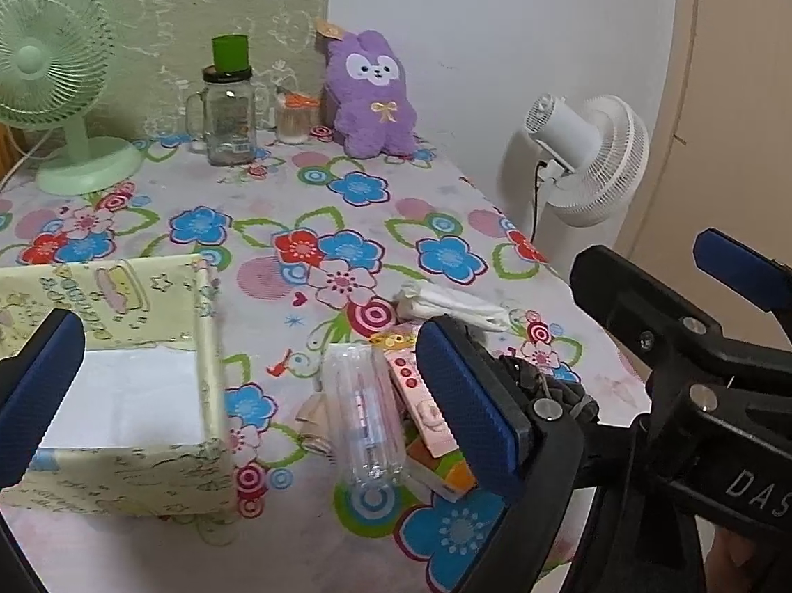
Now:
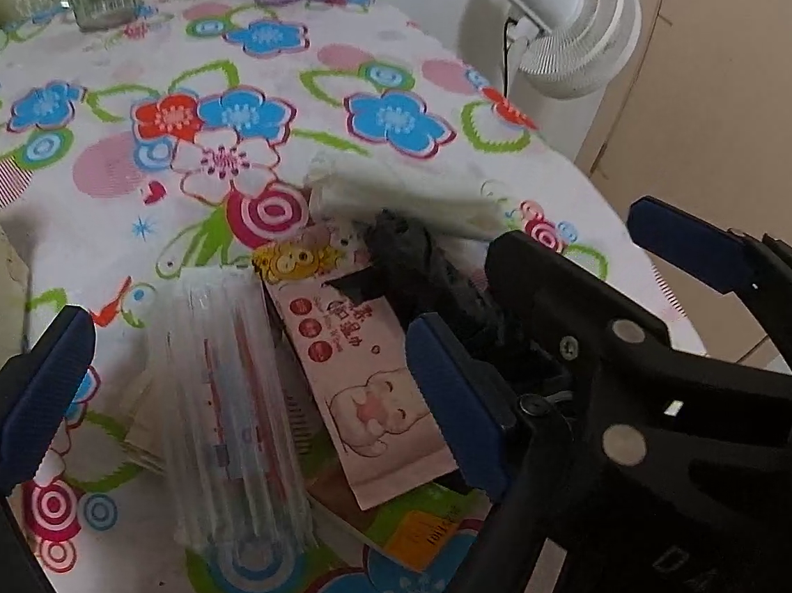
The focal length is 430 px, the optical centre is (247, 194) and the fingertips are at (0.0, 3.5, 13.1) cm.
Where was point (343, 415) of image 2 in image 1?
[424, 412]
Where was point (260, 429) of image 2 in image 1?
[383, 419]
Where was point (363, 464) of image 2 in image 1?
[435, 435]
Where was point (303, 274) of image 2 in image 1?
[399, 347]
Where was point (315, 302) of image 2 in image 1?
[407, 360]
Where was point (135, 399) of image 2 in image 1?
[310, 411]
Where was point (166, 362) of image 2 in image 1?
[330, 389]
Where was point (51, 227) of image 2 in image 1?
[229, 315]
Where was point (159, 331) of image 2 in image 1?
[326, 373]
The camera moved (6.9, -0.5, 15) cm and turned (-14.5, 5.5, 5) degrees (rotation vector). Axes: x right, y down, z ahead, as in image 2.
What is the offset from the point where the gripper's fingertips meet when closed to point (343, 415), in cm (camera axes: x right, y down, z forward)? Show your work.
In image 1: (424, 412)
Lens distortion: too large to triangulate
Depth by eye ~ 12.7 cm
Right of the camera ~ 3.2 cm
Down from the camera ~ 7.4 cm
Offset = (right, down, depth) - fingertips = (3.2, 7.4, 12.7) - (0.0, 3.5, 13.1) = (3.2, 3.9, -0.4) cm
Is that point where the fingertips would close? no
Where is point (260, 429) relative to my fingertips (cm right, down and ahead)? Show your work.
In image 1: (383, 419)
Lens distortion: too large to triangulate
Depth by eye ~ 13.0 cm
Right of the camera ~ 0.4 cm
Down from the camera ~ 8.0 cm
Offset = (right, down, depth) - fingertips = (0.4, 8.0, 13.0) - (0.0, 3.5, 13.1) = (0.4, 4.5, -0.1) cm
Is that point where the fingertips would close? no
